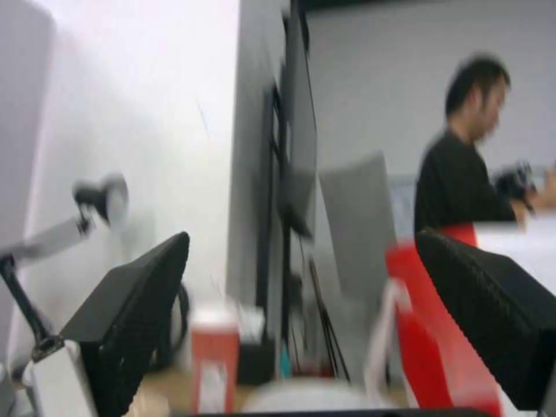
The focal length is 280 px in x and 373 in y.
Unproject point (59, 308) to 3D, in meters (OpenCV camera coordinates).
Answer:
(-0.827, 0.277, 1.046)

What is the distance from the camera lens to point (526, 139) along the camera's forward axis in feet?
8.941

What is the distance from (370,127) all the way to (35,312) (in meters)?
3.007

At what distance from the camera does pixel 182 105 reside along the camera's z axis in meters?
1.059

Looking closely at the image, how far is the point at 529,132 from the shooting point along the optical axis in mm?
2727

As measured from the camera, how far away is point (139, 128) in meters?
1.079

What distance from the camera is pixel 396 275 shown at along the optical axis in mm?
385

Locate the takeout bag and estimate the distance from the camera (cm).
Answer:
[443, 348], 32.5 cm

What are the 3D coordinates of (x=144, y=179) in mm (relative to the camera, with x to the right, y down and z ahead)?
(-506, -88, 1048)

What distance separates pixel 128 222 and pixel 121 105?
1.186 ft

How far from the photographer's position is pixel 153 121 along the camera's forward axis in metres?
1.071

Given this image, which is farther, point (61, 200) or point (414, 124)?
point (414, 124)

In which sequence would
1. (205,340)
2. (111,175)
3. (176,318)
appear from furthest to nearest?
1. (111,175)
2. (176,318)
3. (205,340)

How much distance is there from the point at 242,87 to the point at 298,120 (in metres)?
0.248

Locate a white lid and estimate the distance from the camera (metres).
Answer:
(214, 316), 0.439 metres

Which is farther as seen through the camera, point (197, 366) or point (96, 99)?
point (96, 99)

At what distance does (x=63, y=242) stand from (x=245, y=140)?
2.138ft

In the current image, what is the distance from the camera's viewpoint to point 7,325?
1.042m

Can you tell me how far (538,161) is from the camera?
8.699 feet
